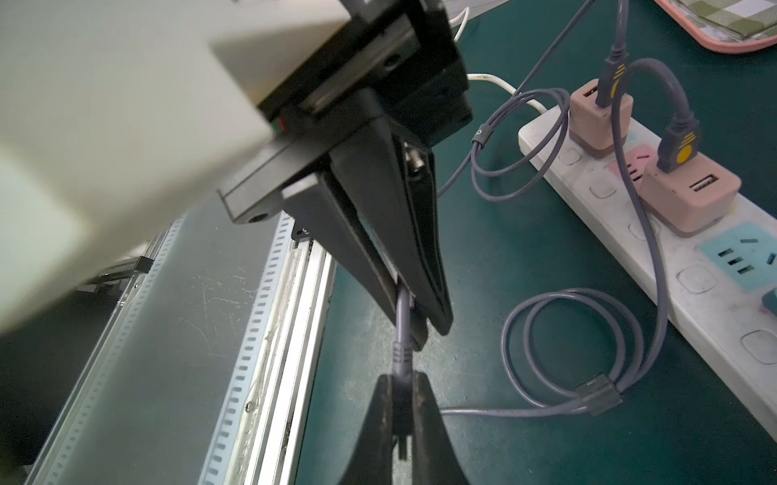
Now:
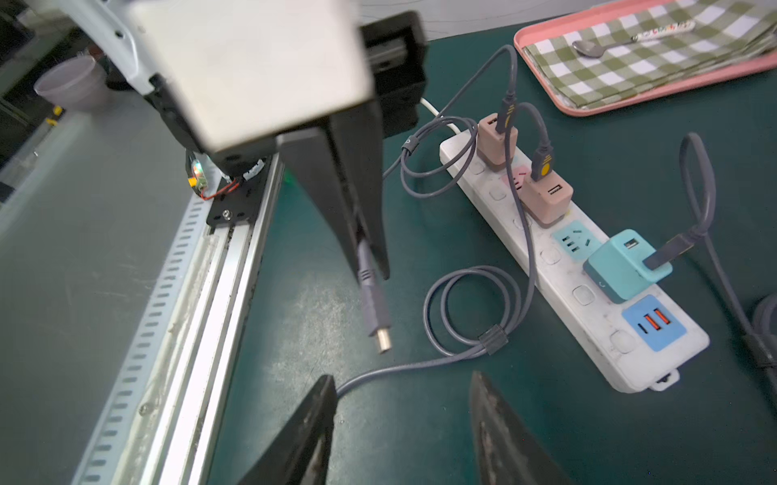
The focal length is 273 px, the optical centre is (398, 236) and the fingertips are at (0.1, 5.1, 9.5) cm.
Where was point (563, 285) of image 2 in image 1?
[723, 329]
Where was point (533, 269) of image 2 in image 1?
[664, 298]
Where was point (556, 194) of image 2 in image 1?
[705, 191]
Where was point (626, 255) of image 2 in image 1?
out of view
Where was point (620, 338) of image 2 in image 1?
out of view
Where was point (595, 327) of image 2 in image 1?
out of view
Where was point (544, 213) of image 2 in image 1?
[684, 218]
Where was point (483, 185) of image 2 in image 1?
[579, 178]
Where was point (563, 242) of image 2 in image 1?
[720, 259]
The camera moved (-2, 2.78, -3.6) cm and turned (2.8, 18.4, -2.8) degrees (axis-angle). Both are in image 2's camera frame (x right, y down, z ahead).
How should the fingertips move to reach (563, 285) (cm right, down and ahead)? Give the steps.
In image 1: (723, 329)
Lens distortion: small
With the camera's turn undone = (723, 329) rotated by (-2.8, -18.4, 2.8) degrees = (565, 330)
Disparity in y = 330 - 285 = 45 px
Pixels from centre = 330 - 236 = 94 px
Depth = (focal length × move down - pixels from centre × move ahead) / disparity = (273 × 2.78 - 94 × (-3.6)) / 45 = (758.94 - (-338.4)) / 45 = 1097.34 / 45 = 24.4 cm
Right of the camera ≈ 14.8 cm
Down from the camera ≈ 4.1 cm
From the fingertips = (right, down, depth) - fingertips = (14.8, 4.1, 24.4) - (0.1, 5.1, 9.5) = (14.7, -1.0, 14.9) cm
Is that point where the fingertips would close? no
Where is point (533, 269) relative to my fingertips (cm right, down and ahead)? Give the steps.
In image 1: (664, 298)
Lens distortion: small
With the camera's turn undone = (664, 298) rotated by (-2.8, -18.4, 2.8) degrees = (529, 307)
Disparity in y = 307 - 269 = 38 px
Pixels from centre = 307 - 236 = 71 px
Depth = (focal length × move down - pixels from centre × move ahead) / disparity = (273 × 2.78 - 71 × (-3.6)) / 38 = (758.94 - (-255.6)) / 38 = 1014.54 / 38 = 26.7 cm
Right of the camera ≈ 13.2 cm
Down from the camera ≈ 3.0 cm
From the fingertips = (right, down, depth) - fingertips = (13.2, 3.0, 26.7) - (0.1, 5.1, 9.5) = (13.1, -2.1, 17.2) cm
Is that point where the fingertips would close? no
